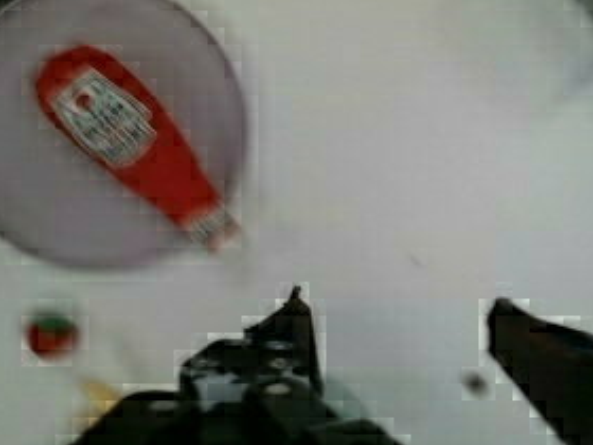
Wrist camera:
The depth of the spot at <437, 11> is 57 centimetres.
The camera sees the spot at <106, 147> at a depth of 53 centimetres.
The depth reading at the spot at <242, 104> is 56 centimetres.
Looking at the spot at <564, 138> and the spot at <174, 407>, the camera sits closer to the spot at <174, 407>.
